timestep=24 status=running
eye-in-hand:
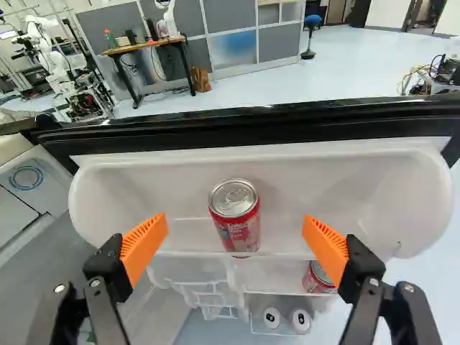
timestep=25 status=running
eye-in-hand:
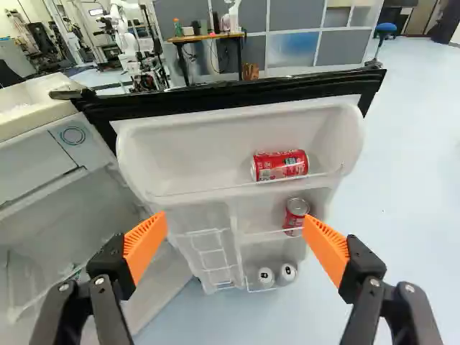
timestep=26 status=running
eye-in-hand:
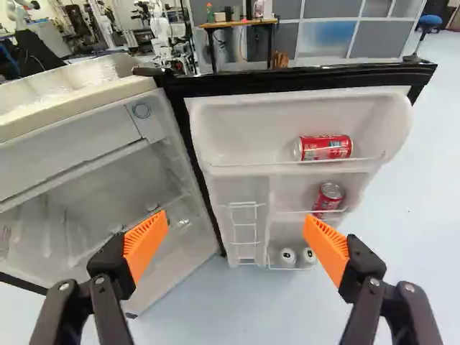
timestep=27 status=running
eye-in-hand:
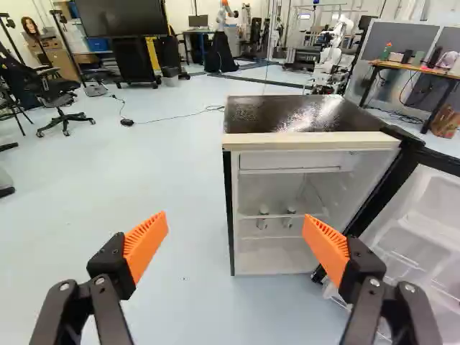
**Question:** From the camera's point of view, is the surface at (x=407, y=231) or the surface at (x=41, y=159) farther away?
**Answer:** surface at (x=41, y=159)

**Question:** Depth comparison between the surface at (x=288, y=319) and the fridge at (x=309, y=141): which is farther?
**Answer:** surface at (x=288, y=319)

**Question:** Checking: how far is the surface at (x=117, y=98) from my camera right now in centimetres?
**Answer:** 314.7

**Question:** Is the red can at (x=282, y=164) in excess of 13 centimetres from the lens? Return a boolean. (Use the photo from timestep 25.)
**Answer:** True

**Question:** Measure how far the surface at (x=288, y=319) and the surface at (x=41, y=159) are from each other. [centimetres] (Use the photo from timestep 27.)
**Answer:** 248.9

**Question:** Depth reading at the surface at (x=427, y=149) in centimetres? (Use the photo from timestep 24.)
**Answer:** 15.2

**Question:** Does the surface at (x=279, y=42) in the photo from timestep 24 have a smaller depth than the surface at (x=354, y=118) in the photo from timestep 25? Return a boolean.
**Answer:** False

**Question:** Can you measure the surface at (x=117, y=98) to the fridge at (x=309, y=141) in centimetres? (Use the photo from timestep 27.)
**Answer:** 388.9

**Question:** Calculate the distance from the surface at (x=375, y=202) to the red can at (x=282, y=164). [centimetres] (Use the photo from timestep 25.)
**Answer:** 104.7

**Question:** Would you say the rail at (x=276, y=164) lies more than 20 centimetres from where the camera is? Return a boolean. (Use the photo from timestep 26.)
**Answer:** True

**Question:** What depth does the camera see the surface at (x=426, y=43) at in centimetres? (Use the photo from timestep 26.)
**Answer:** 301.6

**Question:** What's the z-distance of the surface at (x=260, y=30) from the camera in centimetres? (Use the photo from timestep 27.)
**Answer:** 597.9

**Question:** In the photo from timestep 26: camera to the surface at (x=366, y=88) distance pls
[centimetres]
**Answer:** 26.6

